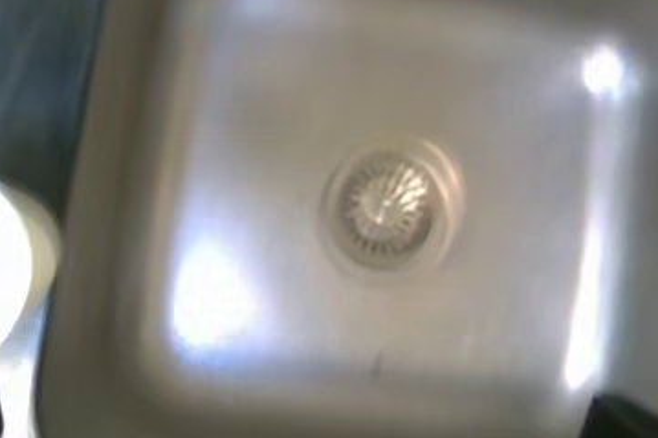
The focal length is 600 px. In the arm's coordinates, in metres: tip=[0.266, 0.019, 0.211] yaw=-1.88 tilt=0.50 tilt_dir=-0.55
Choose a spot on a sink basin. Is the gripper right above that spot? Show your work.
Sink basin: at (444, 215)
Where the gripper would land: (240, 256)
Gap right in the picture ≈ 0.105 m
Gap up in the picture ≈ 0.022 m
Picture right, in the arm's axes = (cos(yaw), sin(yaw)) = (cos(-1.88), sin(-1.88)) = (-0.304, -0.953)
Picture up, in the arm's axes = (-sin(yaw), cos(yaw)) = (0.953, -0.304)
Move = gap right * picture right + gap up * picture up = 0.105 * (-0.304, -0.953) + 0.022 * (0.953, -0.304) = (-0.011, -0.107) m
Target = tip + move = (0.266, 0.019) + (-0.011, -0.107) = (0.255, -0.088) m
Length of the move = sqrt((-0.011)^2 + (-0.107)^2) = 0.108 m
Lined up (within 0.02 m)? 0.108 >= 0.02, so no
